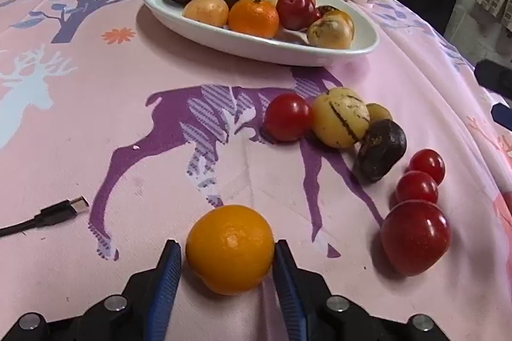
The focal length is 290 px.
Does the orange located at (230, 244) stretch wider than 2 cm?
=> yes
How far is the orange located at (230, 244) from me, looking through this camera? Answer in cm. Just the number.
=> 10.2
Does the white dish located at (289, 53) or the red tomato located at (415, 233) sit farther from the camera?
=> white dish
